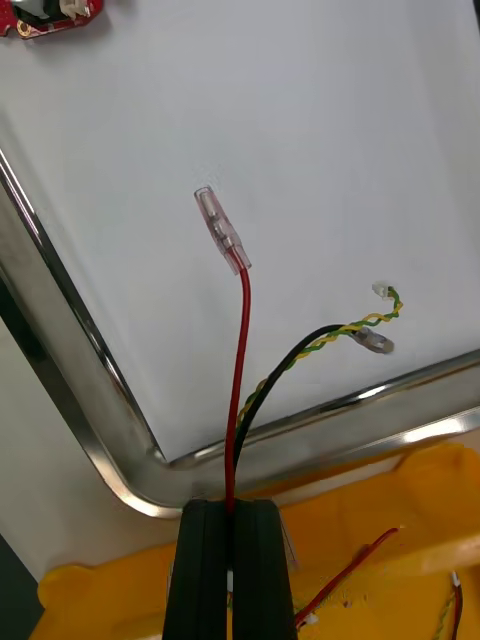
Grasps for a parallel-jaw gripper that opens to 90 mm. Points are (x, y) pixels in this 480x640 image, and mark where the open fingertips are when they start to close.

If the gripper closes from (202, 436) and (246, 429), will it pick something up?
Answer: No

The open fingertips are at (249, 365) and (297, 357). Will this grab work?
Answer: Yes

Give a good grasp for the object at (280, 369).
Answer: [[231, 386], [321, 350]]

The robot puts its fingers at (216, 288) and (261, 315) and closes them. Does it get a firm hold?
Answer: Yes

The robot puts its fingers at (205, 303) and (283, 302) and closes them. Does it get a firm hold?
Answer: Yes

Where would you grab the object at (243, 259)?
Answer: [[194, 308], [289, 266]]

